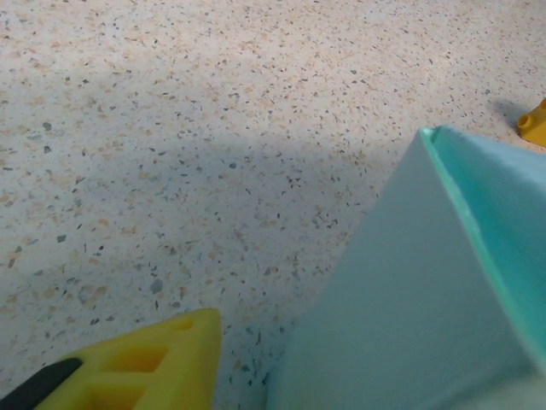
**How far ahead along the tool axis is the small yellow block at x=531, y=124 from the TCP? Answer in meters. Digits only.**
0.153

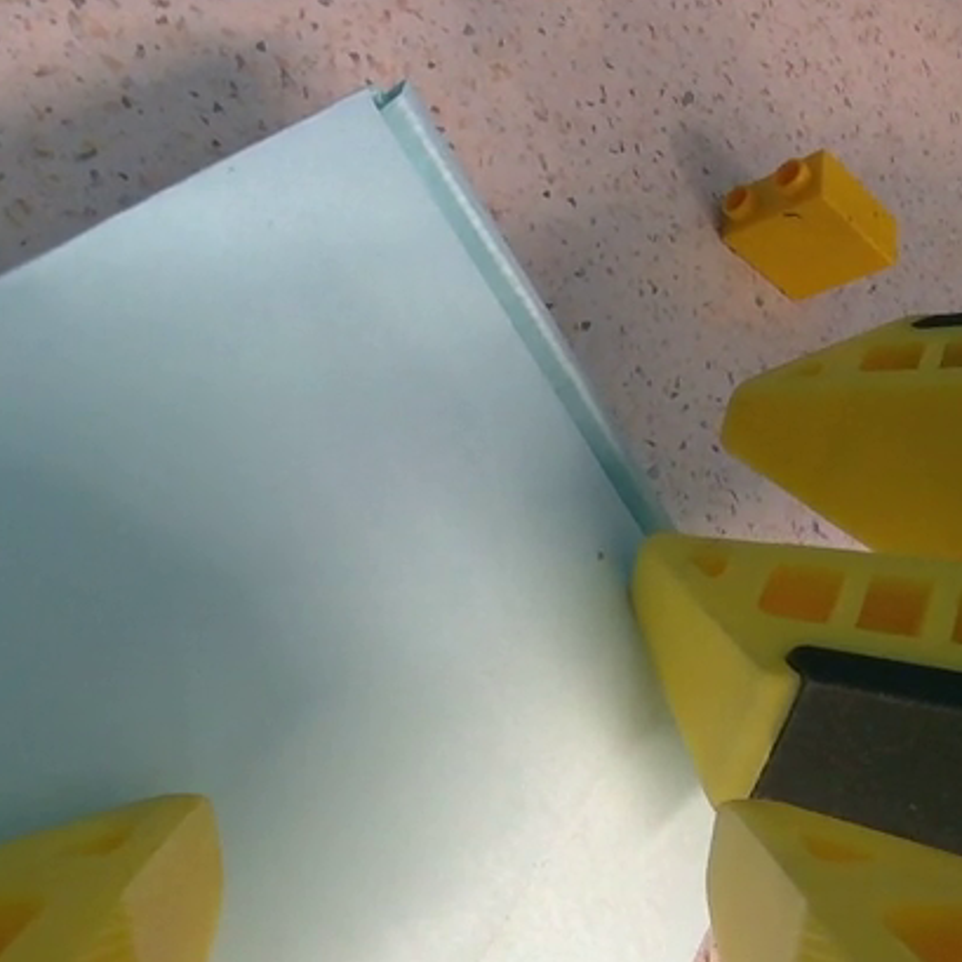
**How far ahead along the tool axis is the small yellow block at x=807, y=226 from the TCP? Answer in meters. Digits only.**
0.189

